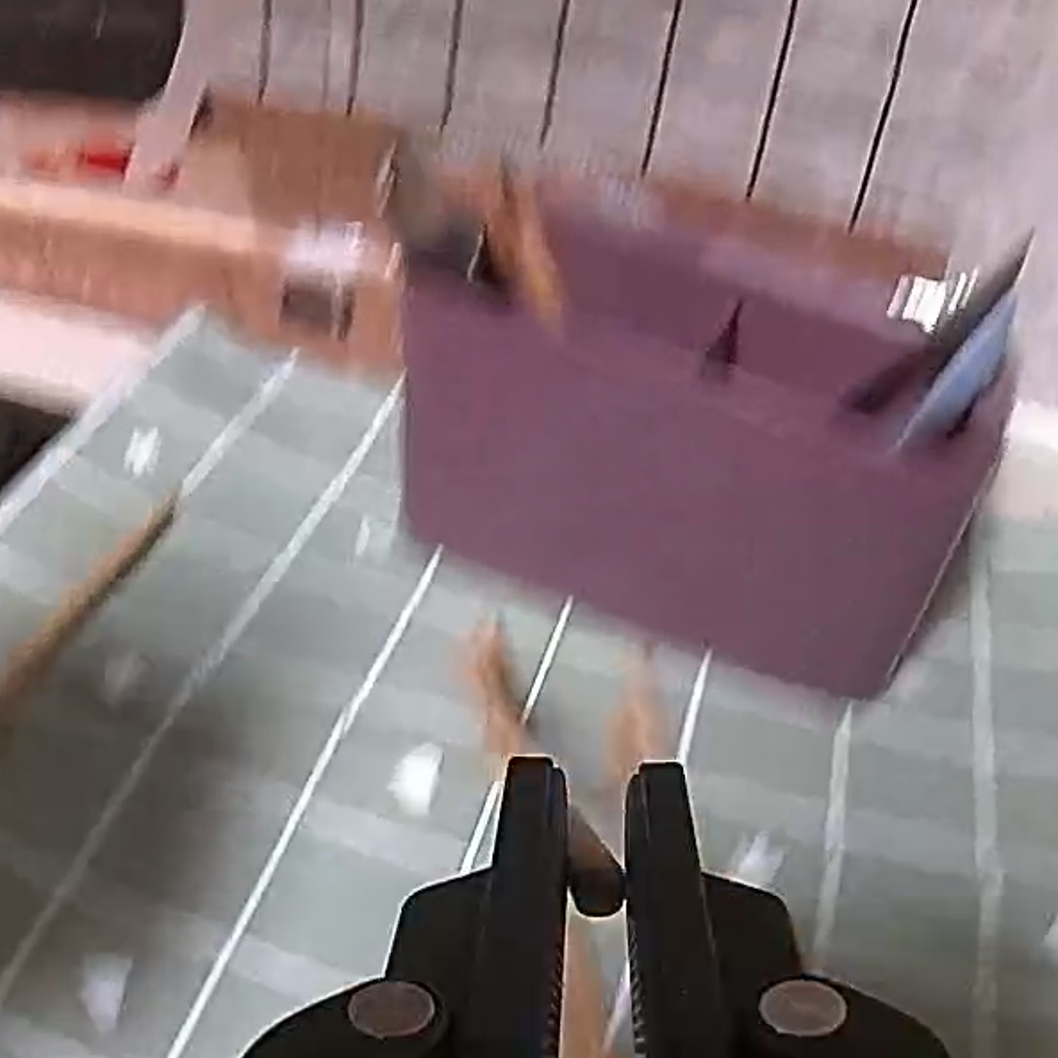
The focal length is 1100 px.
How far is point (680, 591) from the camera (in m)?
0.349
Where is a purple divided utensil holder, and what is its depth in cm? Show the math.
Position in the image: (725, 509)
Endpoints: (403, 338), (964, 535)
Size in the image = √((964 - 403)² + (535 - 338)²) = 595 px
True size ≈ 18.0 cm
Distance = focal length · true size / size in the image = 1100 · 18.0 / 595 = 33.3 cm
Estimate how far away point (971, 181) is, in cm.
37.3
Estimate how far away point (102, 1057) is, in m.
0.220
